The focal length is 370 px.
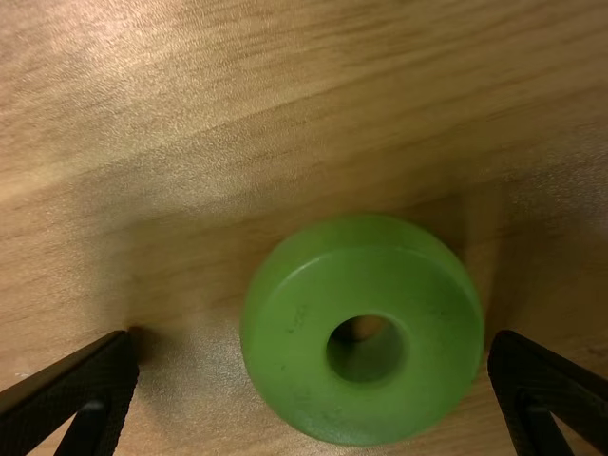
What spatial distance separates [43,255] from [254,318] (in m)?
0.055

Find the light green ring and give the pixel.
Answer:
(351, 414)

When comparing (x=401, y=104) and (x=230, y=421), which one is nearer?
(x=401, y=104)

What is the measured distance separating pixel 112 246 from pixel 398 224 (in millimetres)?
66

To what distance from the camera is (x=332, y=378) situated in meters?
0.077

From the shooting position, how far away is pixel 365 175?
0.276 feet

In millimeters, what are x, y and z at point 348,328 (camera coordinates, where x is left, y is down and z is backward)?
(-10, 26, -93)

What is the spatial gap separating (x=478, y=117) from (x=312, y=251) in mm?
47

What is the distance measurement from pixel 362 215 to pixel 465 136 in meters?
0.029

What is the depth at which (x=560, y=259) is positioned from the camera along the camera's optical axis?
9.1cm

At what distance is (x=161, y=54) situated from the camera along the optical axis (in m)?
0.076

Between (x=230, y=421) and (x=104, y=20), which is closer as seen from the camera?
(x=104, y=20)

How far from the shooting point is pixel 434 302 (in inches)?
2.85

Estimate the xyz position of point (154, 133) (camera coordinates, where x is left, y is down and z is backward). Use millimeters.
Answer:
(33, -20, -80)

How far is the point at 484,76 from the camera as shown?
0.258 ft

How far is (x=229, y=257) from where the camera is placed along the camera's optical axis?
89 millimetres

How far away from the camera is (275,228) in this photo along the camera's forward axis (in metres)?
0.087
